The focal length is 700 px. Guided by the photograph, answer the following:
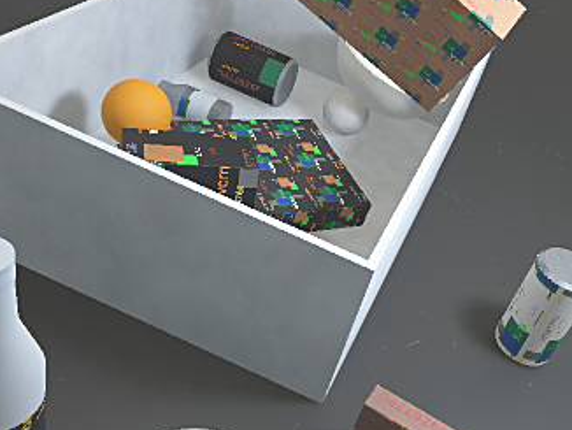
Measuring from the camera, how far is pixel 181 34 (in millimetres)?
985

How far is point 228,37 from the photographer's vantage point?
3.281 feet

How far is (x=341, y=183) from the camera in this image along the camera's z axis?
33.12 inches

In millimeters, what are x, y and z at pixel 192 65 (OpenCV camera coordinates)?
(-134, -219, 1059)

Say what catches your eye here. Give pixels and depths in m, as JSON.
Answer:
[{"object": "ball", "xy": [344, 113], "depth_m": 0.962}, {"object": "can", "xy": [546, 306], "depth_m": 0.671}]

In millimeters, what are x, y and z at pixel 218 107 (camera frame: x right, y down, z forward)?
(-83, -135, 906)

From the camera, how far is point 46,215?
649mm

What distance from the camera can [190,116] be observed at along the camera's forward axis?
918mm

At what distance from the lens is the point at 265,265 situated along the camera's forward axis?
1.891 feet

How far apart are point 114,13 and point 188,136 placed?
7.69 inches

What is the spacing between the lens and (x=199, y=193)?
1.853 feet

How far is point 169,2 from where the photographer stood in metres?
0.917
